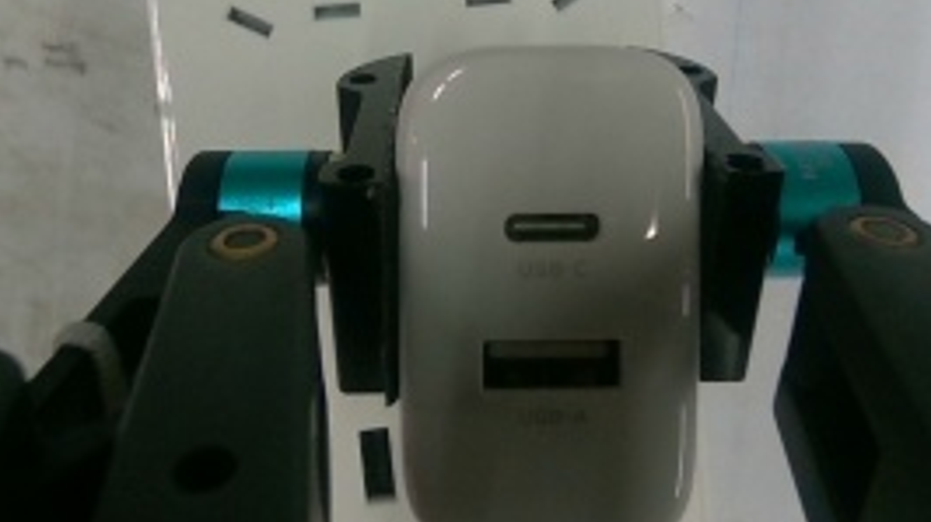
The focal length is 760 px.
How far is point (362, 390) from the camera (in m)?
0.092
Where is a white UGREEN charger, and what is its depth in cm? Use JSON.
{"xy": [547, 141], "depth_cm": 8.7}
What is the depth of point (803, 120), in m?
0.163
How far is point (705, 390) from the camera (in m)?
0.163
